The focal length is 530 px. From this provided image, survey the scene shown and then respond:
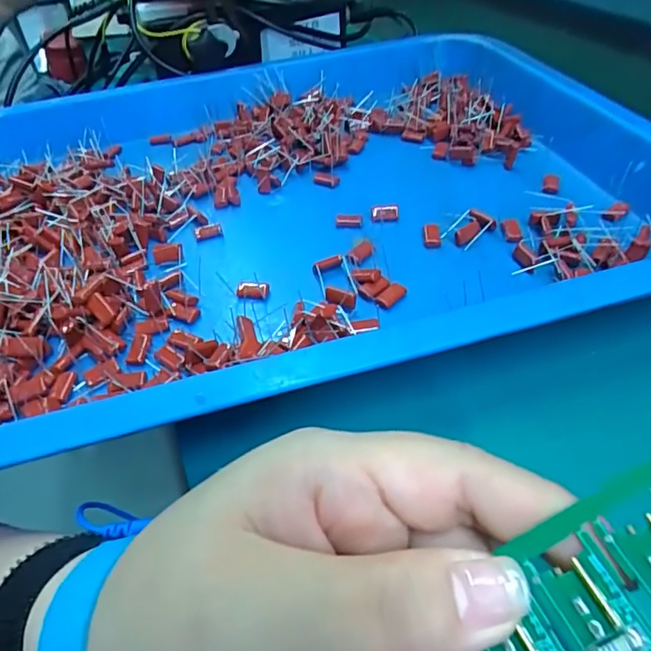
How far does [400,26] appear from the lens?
1.663 ft

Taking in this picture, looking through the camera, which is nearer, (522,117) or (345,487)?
(345,487)

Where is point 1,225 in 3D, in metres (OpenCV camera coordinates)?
(-0.194, -0.060, 0.320)

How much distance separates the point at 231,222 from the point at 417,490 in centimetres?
23.8

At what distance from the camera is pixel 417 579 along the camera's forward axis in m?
0.106

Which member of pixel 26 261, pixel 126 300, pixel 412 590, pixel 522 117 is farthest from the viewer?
pixel 522 117

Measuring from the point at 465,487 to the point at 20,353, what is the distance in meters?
0.210

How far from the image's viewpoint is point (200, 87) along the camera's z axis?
414 millimetres

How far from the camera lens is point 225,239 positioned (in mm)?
311

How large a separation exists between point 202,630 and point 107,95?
403 millimetres

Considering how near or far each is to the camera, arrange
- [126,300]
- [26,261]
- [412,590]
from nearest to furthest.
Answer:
[412,590], [126,300], [26,261]

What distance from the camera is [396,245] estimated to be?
29.4cm

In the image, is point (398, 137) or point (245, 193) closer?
point (245, 193)

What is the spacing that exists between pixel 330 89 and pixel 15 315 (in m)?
0.299

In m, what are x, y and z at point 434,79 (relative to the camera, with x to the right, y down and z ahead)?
(0.088, -0.199, 0.433)

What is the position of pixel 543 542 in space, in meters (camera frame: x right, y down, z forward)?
(0.046, 0.046, 0.113)

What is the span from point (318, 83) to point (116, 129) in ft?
0.525

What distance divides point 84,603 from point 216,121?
36.0 centimetres

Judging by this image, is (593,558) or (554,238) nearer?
(593,558)

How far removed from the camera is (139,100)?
1.329 ft

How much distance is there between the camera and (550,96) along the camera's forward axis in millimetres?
354

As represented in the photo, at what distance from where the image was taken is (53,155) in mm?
389

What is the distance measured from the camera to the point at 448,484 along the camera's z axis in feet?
0.391
